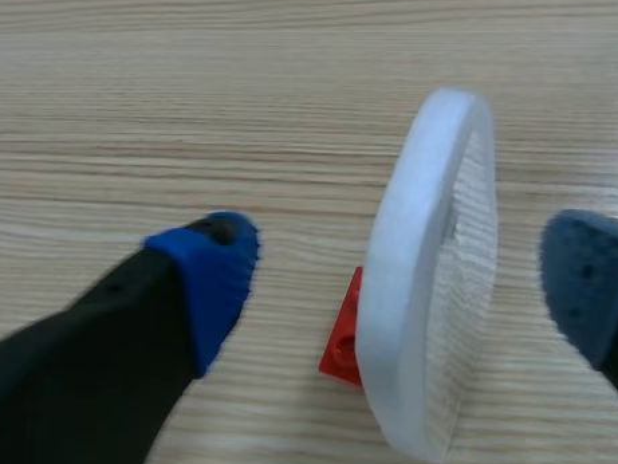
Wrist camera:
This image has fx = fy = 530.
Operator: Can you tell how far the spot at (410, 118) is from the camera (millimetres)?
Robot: 192 mm
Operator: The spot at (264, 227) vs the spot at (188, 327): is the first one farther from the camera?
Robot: yes
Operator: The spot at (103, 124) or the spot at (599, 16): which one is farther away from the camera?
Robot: the spot at (103, 124)
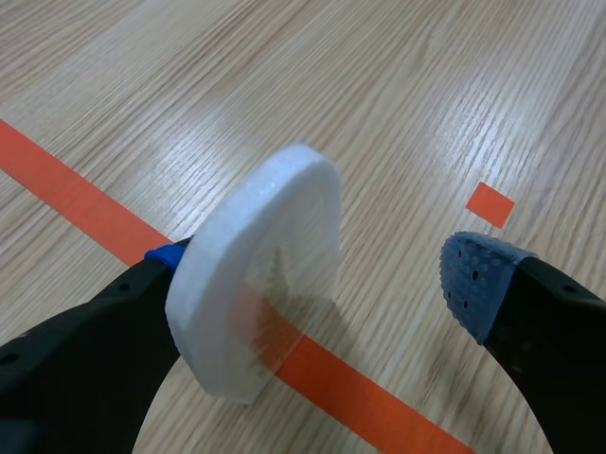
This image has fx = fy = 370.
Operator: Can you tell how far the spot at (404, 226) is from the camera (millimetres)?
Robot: 174 mm
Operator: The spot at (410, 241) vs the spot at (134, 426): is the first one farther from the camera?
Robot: yes
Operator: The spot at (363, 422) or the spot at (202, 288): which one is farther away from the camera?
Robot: the spot at (363, 422)
